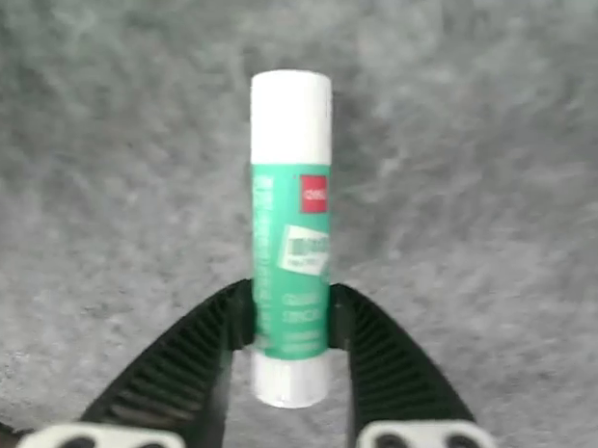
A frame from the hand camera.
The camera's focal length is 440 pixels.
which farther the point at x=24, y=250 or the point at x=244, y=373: The point at x=244, y=373.
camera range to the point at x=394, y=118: 12.3 centimeters.
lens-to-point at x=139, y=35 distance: 11.7 centimeters.
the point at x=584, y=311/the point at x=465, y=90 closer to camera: The point at x=465, y=90.
